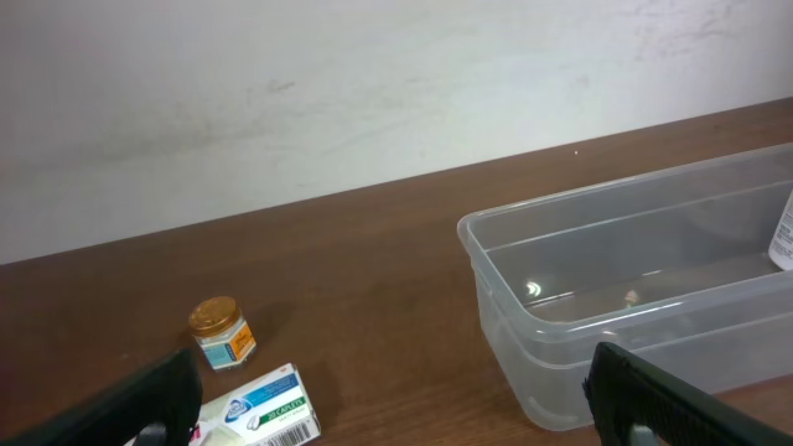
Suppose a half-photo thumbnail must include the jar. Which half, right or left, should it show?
Left
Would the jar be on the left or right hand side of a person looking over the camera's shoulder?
Left
